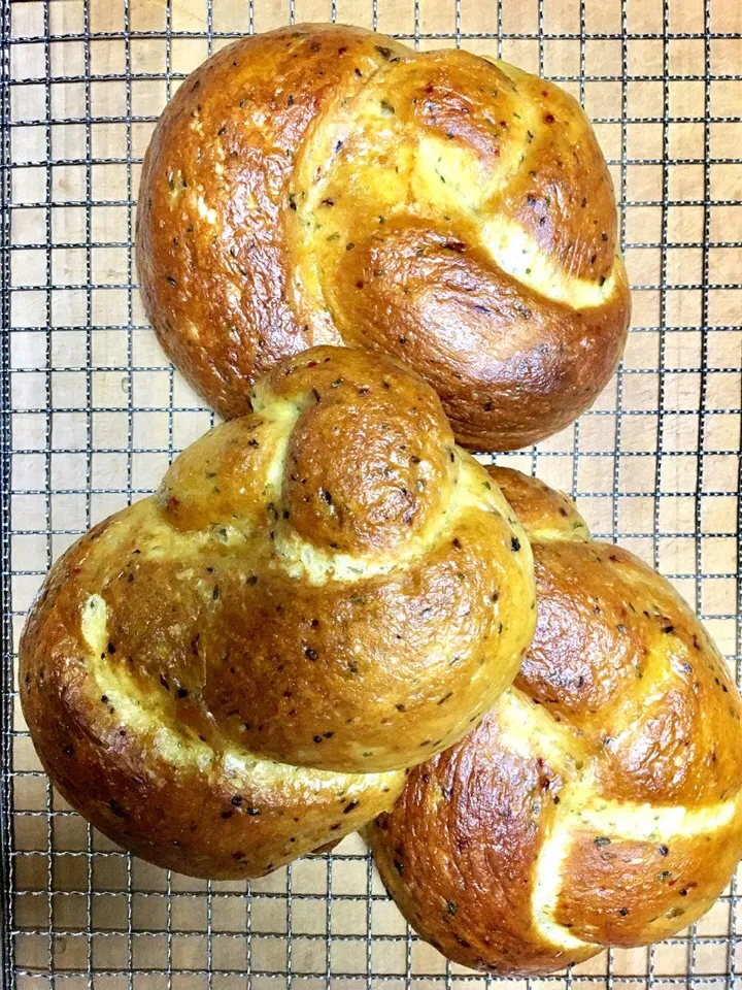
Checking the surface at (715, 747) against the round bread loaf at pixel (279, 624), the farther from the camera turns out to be the surface at (715, 747).
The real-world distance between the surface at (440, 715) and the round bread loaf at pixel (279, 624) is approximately 0.04 m.
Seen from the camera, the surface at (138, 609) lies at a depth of 0.30 m.
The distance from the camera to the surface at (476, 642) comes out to 0.28 m.
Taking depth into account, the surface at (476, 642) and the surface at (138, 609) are 0.09 m apart.
